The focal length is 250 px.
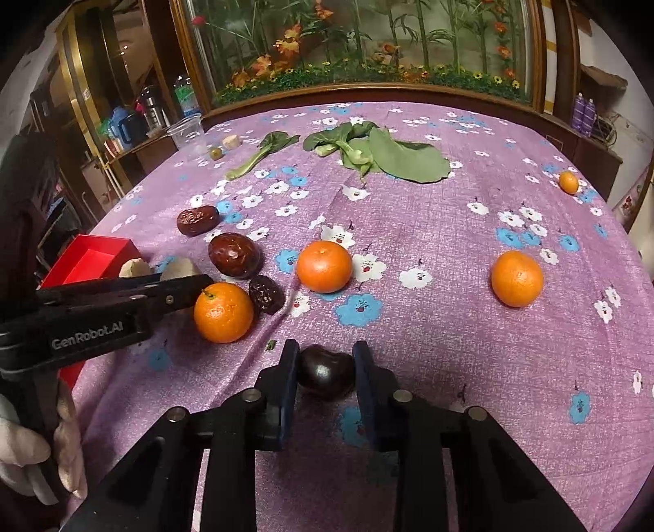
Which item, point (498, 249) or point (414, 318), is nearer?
point (414, 318)

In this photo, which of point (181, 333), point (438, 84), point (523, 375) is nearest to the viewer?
point (523, 375)

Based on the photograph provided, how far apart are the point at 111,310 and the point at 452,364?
15.9 centimetres

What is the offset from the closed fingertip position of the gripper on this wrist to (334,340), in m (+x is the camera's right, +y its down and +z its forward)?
(0.005, -0.005, 0.007)

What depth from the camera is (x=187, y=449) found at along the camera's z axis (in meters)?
0.052

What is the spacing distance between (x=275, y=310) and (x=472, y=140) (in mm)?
392

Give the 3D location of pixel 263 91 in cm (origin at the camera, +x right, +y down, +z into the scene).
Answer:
(-31.4, -99.8, 100.9)

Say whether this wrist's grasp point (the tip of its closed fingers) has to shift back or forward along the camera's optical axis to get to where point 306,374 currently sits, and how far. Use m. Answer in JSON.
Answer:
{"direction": "back", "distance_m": 0.021}

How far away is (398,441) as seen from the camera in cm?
6.1

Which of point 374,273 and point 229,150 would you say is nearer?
point 374,273

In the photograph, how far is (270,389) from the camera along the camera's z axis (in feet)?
0.274

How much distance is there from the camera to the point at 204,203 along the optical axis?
0.263 m

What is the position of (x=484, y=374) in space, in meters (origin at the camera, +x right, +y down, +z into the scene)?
(0.086, 0.049, 0.107)

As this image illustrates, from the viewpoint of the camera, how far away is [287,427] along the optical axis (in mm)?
72

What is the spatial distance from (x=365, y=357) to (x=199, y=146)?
1.640 ft

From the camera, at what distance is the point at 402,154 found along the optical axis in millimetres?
257

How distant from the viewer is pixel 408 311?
139 mm

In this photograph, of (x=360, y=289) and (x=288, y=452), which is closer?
(x=288, y=452)

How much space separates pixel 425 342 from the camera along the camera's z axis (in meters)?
0.126

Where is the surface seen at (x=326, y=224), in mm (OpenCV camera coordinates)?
(3, -46, 195)

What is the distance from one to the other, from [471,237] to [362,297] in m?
0.103

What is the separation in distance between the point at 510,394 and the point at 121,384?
25.1 centimetres

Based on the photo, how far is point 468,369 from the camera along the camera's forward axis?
0.110 meters

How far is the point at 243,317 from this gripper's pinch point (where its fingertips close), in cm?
4.9

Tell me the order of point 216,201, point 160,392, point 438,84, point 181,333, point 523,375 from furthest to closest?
point 438,84, point 216,201, point 181,333, point 160,392, point 523,375

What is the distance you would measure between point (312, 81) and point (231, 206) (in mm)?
1151

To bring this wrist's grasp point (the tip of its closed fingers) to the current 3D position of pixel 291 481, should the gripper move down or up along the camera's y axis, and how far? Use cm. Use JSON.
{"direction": "down", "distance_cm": 5.6}
